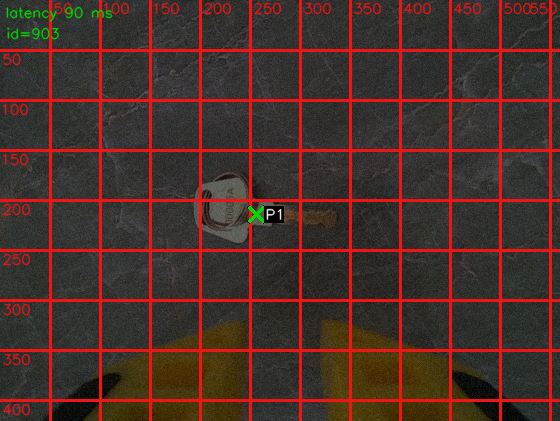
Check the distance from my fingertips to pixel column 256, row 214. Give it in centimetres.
About 4.8 cm
